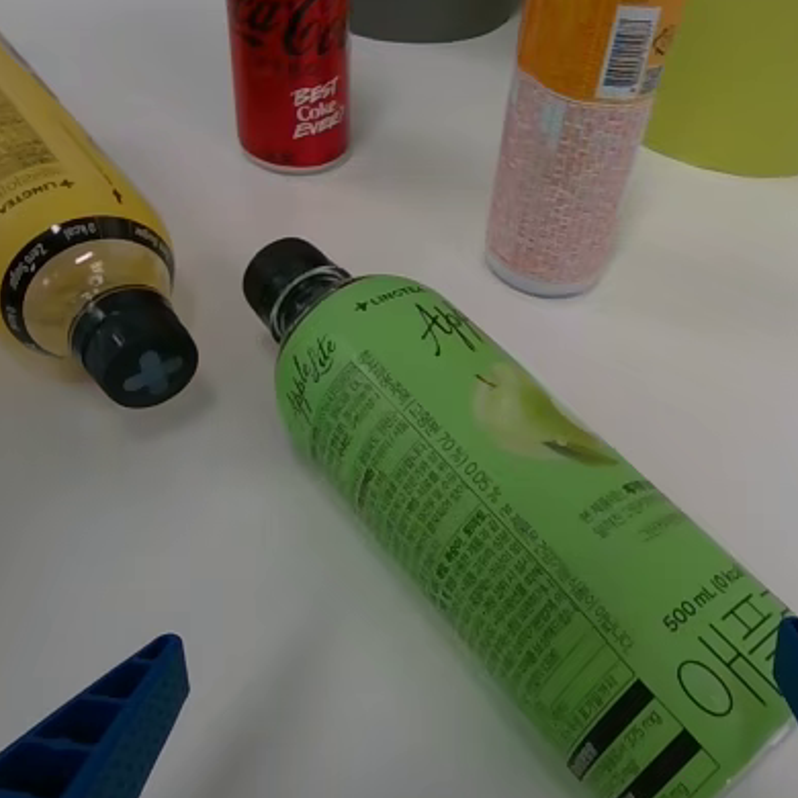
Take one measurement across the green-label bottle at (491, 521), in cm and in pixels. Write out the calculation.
Real size ≈ 5.9 cm
Endpoints: (419, 589), (588, 431)
Size in the image = √((588 - 419)² + (589 - 431)²) = 231 px
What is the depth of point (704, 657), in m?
0.165
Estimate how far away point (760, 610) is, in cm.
17.4
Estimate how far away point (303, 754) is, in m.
0.201
